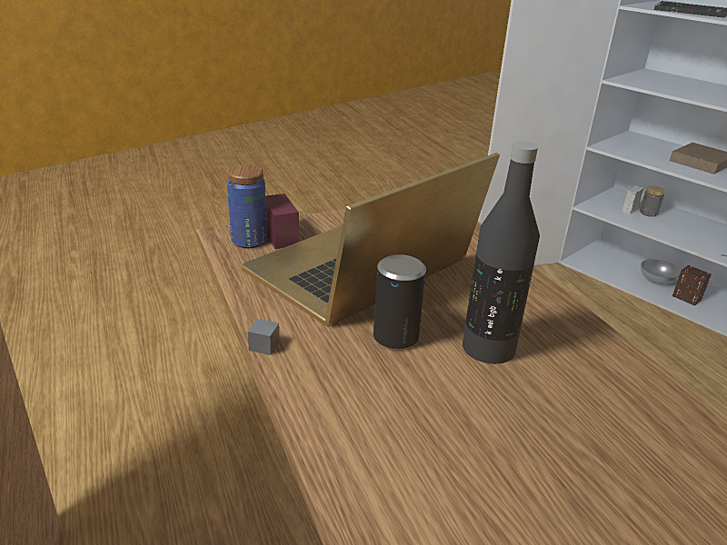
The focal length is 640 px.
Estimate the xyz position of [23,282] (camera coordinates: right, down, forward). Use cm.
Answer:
(-119.7, 3.4, 223.7)

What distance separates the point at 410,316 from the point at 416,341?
2.19 inches

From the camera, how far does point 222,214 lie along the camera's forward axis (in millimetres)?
2773

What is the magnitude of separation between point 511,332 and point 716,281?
6.369 feet

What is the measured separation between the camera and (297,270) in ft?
3.453

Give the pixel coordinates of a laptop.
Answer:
[376, 233]

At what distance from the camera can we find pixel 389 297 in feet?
2.796

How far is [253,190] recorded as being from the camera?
107.6 cm

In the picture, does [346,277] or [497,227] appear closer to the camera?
[497,227]

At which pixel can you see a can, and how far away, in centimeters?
(399, 302), 85.1 centimeters

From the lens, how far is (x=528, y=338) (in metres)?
0.936

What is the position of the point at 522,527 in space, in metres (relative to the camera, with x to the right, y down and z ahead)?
(0.162, 0.261, 0.650)

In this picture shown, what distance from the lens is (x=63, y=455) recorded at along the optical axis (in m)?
1.567

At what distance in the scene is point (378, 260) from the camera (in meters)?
0.927

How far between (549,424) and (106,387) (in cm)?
138.9

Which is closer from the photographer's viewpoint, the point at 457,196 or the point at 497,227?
the point at 497,227

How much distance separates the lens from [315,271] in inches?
41.36

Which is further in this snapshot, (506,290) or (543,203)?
(543,203)

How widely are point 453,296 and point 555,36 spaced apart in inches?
54.04

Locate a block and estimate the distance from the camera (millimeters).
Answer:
(263, 336), 861 millimeters
